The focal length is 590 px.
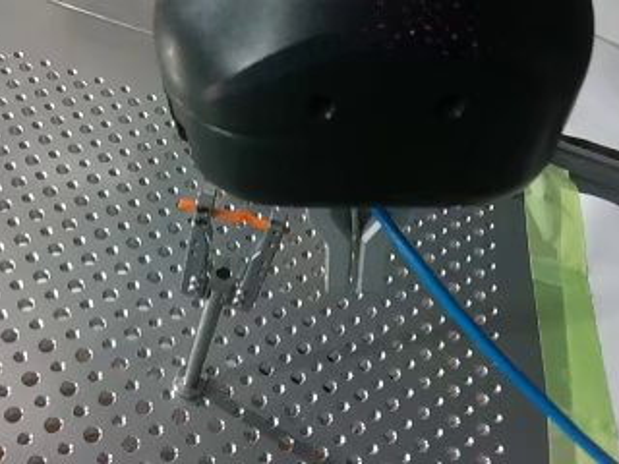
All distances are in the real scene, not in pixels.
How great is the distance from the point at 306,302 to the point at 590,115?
393 millimetres

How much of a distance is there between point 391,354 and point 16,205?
0.253 metres

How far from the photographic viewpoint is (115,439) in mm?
302

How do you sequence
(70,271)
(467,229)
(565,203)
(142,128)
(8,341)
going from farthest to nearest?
1. (565,203)
2. (467,229)
3. (142,128)
4. (70,271)
5. (8,341)

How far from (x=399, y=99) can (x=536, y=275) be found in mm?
412

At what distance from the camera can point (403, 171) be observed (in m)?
0.087

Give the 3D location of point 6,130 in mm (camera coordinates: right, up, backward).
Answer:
(-202, 68, -396)

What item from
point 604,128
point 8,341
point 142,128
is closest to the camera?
point 8,341

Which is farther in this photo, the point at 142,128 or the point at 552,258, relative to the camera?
the point at 552,258

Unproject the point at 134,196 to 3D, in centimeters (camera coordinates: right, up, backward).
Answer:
(-11.7, 2.4, -39.3)

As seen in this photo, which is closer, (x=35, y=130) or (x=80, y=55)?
(x=35, y=130)

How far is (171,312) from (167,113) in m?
0.166

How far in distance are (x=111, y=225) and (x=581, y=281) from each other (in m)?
0.352

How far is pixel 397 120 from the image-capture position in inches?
3.14

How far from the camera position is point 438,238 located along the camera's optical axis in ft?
1.460

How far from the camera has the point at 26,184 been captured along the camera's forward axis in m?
0.376

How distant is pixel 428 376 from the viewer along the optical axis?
37.4 centimetres

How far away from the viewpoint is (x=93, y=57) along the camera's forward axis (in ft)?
1.498

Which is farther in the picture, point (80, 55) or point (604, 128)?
point (604, 128)

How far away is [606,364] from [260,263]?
1.034 feet

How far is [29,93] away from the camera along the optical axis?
16.53 inches

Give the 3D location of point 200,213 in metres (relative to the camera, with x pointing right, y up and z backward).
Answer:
(-0.038, 0.006, -0.203)

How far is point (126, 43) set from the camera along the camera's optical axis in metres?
0.476
